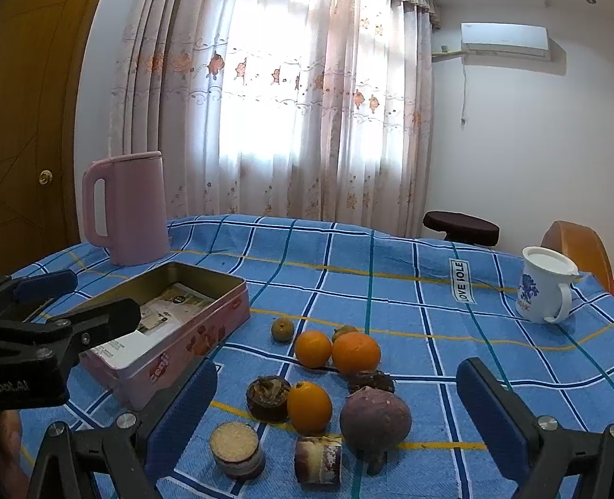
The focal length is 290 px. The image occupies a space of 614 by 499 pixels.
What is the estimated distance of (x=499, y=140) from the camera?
6.327ft

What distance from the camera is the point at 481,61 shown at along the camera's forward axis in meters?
1.834

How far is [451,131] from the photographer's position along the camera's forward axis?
2.215 metres

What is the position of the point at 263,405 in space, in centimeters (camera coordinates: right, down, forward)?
(-3.6, 11.7, 19.7)

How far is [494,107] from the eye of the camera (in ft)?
6.177

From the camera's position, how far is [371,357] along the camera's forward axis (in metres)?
0.243

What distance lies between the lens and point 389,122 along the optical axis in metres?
1.968

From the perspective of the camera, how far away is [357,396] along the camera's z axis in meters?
0.178

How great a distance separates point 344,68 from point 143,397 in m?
1.784

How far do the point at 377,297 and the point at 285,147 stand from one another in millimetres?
1219

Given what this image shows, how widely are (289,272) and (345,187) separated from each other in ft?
4.605

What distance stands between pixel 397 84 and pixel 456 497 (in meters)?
2.330

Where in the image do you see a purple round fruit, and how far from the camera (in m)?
(374, 417), 0.160 m

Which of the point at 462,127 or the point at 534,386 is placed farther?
the point at 462,127

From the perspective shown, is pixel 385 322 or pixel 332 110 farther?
pixel 332 110

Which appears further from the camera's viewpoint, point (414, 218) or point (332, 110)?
point (414, 218)

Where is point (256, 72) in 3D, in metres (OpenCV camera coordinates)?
(-0.258, -0.846, 1.194)

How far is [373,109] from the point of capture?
1.788 meters
